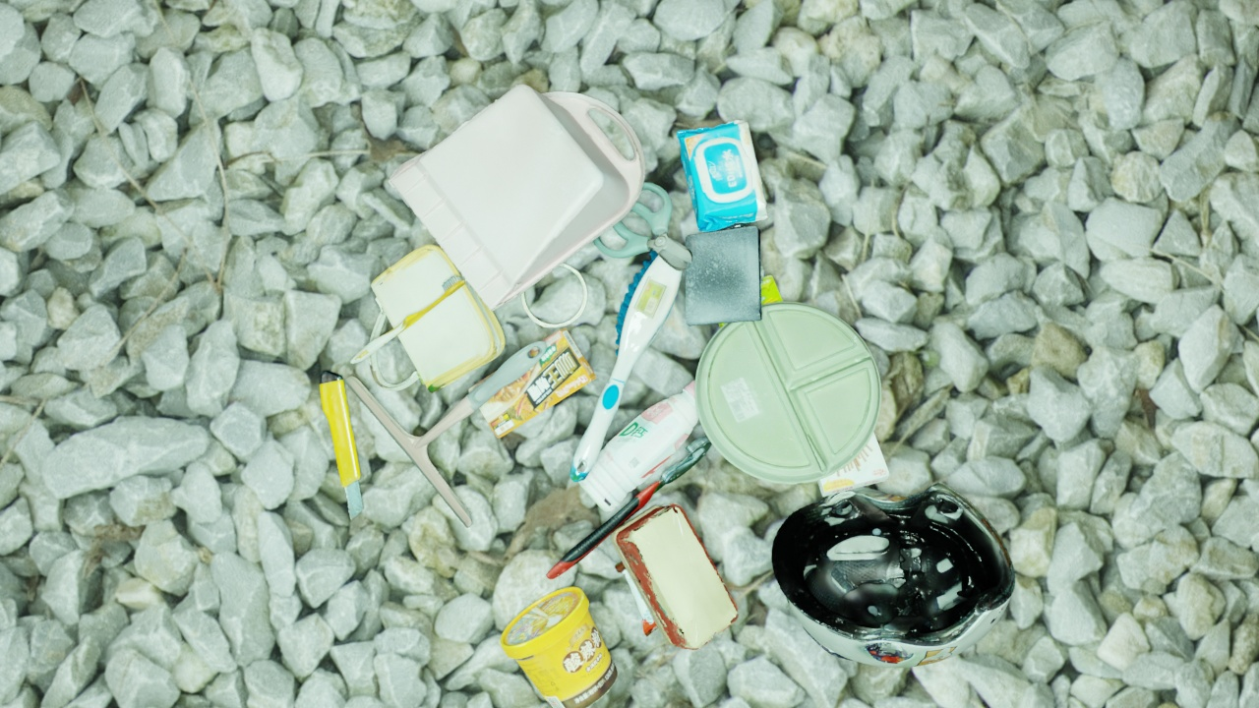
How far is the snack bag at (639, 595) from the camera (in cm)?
116.1
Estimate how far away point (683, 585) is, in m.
1.082
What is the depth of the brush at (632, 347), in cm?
112.1
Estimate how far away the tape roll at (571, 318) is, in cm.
116.7
